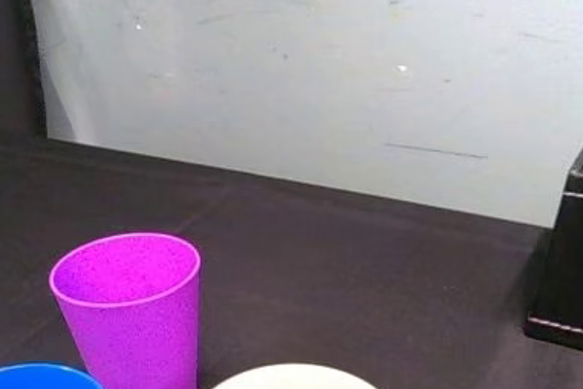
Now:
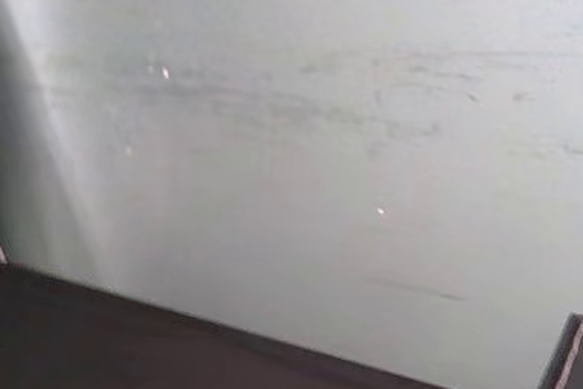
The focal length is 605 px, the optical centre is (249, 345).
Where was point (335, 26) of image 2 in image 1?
out of view
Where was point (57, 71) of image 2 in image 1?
out of view
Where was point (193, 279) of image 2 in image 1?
[210, 161]
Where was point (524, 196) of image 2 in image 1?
[554, 35]
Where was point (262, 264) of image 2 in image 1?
[280, 137]
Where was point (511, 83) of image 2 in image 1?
out of view
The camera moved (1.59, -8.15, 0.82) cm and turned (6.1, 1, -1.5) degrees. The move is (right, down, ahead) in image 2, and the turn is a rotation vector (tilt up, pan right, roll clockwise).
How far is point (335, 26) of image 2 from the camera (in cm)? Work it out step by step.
Same point in image 1: out of view, so can't triangulate
Estimated depth ≈ 65.0 cm
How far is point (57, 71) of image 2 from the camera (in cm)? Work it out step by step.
Same point in image 1: out of view, so can't triangulate
Estimated depth ≈ 89.9 cm
